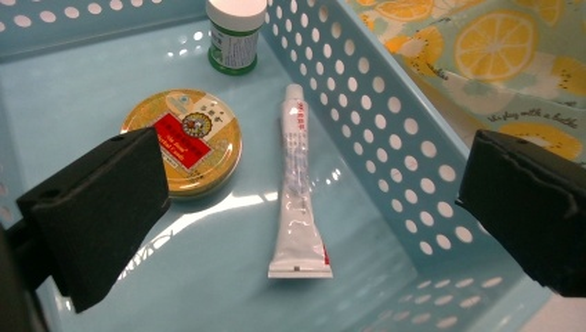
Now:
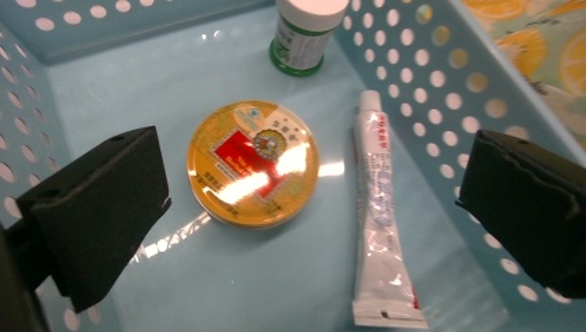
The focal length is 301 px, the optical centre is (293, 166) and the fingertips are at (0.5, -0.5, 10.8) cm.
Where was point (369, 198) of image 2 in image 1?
[286, 170]
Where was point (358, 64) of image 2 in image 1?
[287, 64]
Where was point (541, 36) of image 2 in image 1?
[438, 31]
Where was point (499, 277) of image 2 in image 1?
[406, 238]
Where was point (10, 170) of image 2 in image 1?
out of view
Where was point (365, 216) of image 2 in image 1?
[282, 186]
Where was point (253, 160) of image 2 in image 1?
[180, 138]
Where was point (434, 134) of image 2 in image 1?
[345, 117]
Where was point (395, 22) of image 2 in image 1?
[306, 24]
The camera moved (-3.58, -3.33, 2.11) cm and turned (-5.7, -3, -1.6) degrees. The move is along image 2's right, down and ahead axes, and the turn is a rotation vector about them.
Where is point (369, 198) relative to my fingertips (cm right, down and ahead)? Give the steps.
In image 1: (286, 170)
Lens distortion: small
With the camera's turn undone = (286, 170) rotated by (5.7, 3, 1.6) degrees = (302, 140)
Disparity in x = 302 - 369 = -67 px
Pixels from centre = 302 - 293 = 9 px
Depth = (focal length * move right - pixels from centre * move ahead) / disparity = (301 * (-3.58) - 9 * 2.11) / (-67) = (-1077.58 - 18.99) / (-67) = -1096.57 / (-67) = 16.4 cm
Right of the camera = (x - centre x) * depth / focal length = (369 - 293) * 16.4 / 301 = 4.1 cm
Down from the camera = (y - centre y) * depth / focal length = (198 - 166) * 16.4 / 301 = 1.7 cm
From the fingertips = (right, down, depth) - fingertips = (4.1, 1.7, 16.4) - (0.5, -0.5, 10.8) = (3.6, 2.2, 5.6) cm
Between the fingers? no
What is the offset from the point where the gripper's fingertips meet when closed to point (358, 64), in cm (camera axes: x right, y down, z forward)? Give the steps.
In image 1: (287, 64)
Lens distortion: small
With the camera's turn undone = (287, 64) rotated by (5.7, 3, 1.6) degrees = (306, 29)
Disparity in x = 306 - 358 = -52 px
Pixels from centre = 306 - 293 = 13 px
Depth = (focal length * move right - pixels from centre * move ahead) / disparity = (301 * (-3.58) - 13 * 2.11) / (-52) = (-1077.58 - 27.43) / (-52) = -1105.01 / (-52) = 21.3 cm
Right of the camera = (x - centre x) * depth / focal length = (358 - 293) * 21.3 / 301 = 4.6 cm
Down from the camera = (y - centre y) * depth / focal length = (64 - 166) * 21.3 / 301 = -7.2 cm
From the fingertips = (right, down, depth) - fingertips = (4.6, -7.2, 21.3) - (0.5, -0.5, 10.8) = (4.1, -6.7, 10.5) cm
Between the fingers? no
